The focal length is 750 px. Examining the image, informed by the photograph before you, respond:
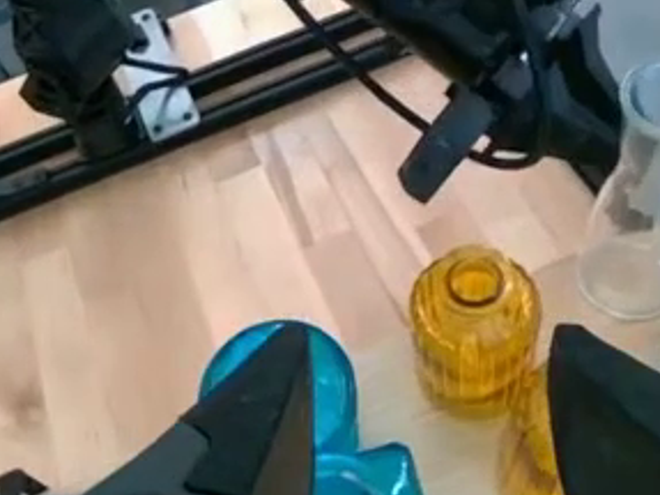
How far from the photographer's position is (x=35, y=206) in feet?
2.35

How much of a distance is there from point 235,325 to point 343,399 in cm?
29.8

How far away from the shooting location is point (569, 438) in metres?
0.09

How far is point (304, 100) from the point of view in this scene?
73.6 centimetres

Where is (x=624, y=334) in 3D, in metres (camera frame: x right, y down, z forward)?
(0.159, 0.047, 0.396)

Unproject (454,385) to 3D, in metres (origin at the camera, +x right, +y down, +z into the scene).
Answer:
(0.061, 0.067, 0.359)

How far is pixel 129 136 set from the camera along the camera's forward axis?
0.71 m

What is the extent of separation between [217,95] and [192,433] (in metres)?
0.70

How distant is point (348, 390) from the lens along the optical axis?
0.32 m

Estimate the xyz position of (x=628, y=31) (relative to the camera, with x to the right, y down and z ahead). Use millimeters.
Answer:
(778, -561, 1899)

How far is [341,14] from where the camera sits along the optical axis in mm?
771

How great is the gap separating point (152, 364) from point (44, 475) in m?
0.11

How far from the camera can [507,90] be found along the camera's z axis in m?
0.35

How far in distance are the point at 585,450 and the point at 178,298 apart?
1.863 ft

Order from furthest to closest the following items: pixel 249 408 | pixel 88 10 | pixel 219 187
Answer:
pixel 219 187 → pixel 88 10 → pixel 249 408

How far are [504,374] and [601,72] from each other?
0.16m

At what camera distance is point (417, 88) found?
2.355 feet

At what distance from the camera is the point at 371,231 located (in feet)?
2.09

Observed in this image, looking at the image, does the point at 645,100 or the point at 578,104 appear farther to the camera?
the point at 578,104

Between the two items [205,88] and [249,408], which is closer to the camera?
[249,408]

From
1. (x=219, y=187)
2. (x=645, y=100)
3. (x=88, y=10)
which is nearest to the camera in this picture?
(x=645, y=100)

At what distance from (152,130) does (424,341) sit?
460mm

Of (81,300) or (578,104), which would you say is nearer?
(578,104)
